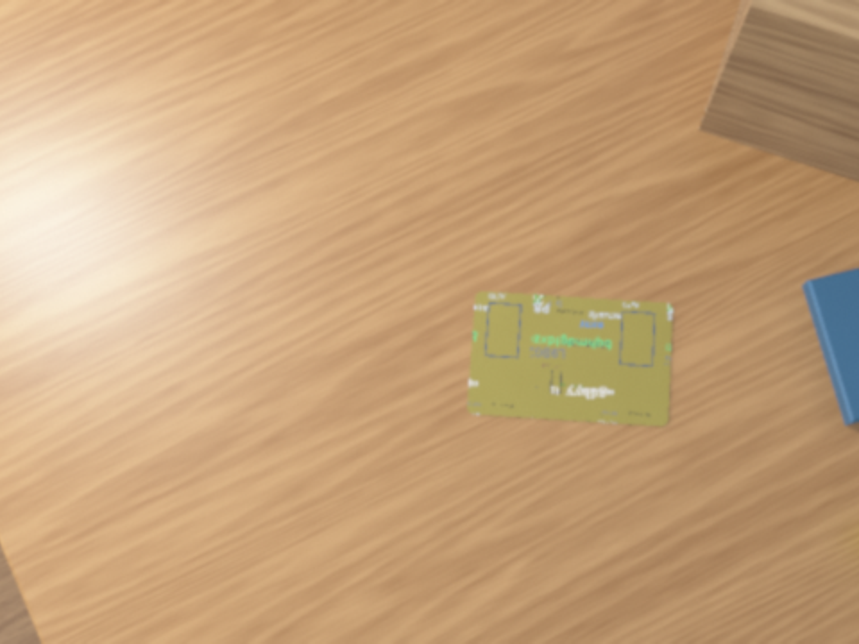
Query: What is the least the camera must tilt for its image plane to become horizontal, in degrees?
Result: 12
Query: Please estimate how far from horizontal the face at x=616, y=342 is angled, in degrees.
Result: 0
